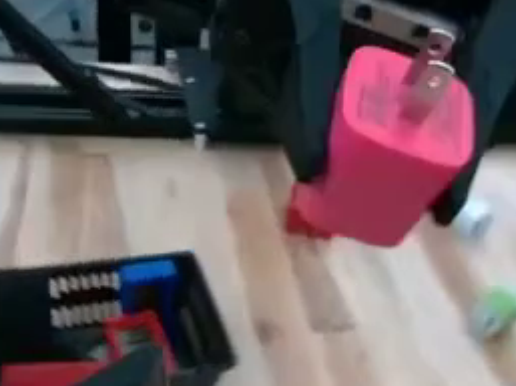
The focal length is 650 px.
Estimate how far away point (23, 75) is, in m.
0.717
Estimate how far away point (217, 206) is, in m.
0.610
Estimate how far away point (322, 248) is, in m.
0.586
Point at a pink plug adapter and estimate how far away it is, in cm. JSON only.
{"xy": [400, 139], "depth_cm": 14.9}
